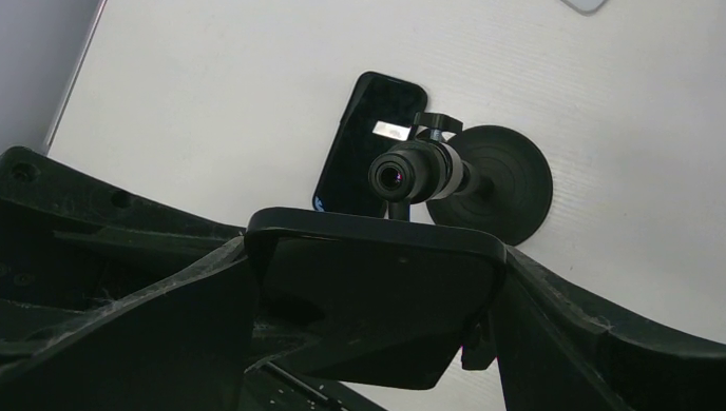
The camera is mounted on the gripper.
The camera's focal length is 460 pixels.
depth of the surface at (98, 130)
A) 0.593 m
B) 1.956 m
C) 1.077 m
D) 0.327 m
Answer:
A)
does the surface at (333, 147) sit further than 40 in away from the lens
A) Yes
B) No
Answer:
B)
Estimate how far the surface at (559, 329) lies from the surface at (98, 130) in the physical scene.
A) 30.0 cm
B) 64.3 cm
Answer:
B)
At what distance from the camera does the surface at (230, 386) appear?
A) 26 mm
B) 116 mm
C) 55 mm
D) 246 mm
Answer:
B)
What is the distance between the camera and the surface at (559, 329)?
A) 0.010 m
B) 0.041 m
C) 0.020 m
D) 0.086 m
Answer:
D)
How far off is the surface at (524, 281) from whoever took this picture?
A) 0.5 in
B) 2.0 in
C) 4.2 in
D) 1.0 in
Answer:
C)
